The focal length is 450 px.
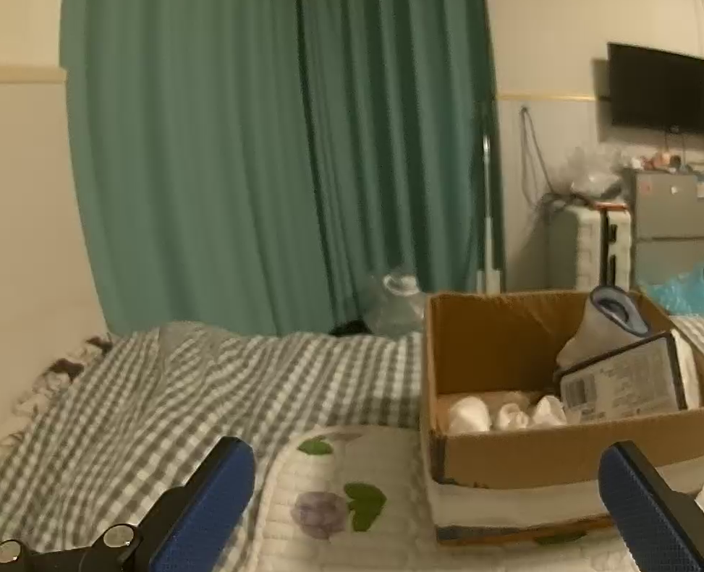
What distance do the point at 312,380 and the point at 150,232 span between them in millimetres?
686

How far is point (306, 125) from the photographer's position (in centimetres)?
203.5

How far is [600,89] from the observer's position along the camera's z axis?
1751mm

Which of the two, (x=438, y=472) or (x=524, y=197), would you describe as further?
(x=524, y=197)

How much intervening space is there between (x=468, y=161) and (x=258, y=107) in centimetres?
105.7

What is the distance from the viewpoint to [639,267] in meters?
1.584

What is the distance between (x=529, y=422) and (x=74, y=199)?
2.369 feet

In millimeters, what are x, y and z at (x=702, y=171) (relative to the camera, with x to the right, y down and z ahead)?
(1688, -617, 1655)

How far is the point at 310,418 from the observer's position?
16.04 inches

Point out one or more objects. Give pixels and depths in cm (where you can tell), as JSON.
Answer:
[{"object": "grey checked sheet", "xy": [138, 413]}, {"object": "printed label", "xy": [626, 385], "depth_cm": 26.9}, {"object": "brown cardboard box", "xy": [579, 453], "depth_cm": 21.4}]

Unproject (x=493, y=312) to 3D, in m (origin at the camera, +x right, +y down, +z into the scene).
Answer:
(0.125, 0.022, 0.380)

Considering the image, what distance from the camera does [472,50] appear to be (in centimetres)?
189.1

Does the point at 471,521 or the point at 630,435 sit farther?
the point at 471,521

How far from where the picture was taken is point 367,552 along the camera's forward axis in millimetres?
272

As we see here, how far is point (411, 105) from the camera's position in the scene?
201.4 cm

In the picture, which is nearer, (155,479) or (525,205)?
(155,479)

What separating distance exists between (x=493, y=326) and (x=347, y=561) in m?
0.235

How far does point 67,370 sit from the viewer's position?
545 mm
